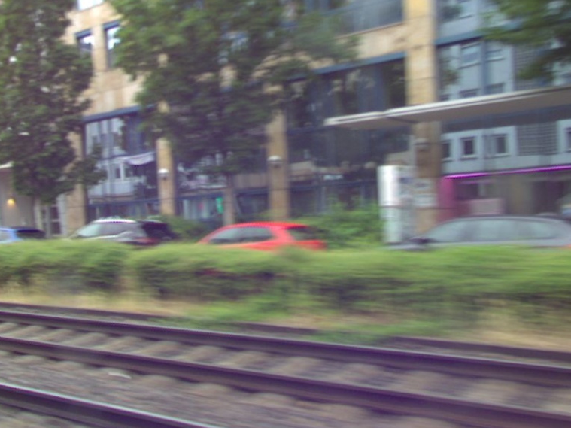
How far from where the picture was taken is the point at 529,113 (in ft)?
65.5

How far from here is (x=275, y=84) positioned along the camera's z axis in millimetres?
23775

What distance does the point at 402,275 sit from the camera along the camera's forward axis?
8992mm

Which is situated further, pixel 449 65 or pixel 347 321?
pixel 449 65

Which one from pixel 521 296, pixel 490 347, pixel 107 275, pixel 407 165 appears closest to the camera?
pixel 490 347

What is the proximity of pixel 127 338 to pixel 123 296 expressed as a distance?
9.60ft

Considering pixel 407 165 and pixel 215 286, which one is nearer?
pixel 215 286

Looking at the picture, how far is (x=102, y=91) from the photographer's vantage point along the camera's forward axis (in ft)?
93.0

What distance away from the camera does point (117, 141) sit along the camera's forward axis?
28883 millimetres

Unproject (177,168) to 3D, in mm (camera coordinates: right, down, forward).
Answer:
(-3886, -1562, 26444)

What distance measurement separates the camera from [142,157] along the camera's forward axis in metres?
27.4

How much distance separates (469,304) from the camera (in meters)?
8.64

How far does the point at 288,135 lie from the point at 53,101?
813 centimetres

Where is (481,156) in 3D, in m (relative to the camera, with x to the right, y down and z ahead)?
(5.09, -1.45, 20.58)

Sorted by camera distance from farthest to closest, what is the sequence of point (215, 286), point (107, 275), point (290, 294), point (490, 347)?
point (107, 275) > point (215, 286) > point (290, 294) > point (490, 347)

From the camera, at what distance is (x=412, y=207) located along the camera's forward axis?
18396 millimetres

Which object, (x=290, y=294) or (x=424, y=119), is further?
(x=424, y=119)

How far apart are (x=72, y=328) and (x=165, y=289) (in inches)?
76.2

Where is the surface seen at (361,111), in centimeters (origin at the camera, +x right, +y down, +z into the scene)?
(214, -289, 2233)

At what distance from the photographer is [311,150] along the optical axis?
2348 cm

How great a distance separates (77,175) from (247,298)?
653 inches

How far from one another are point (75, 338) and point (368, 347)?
3688 mm

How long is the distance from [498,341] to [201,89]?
12902mm
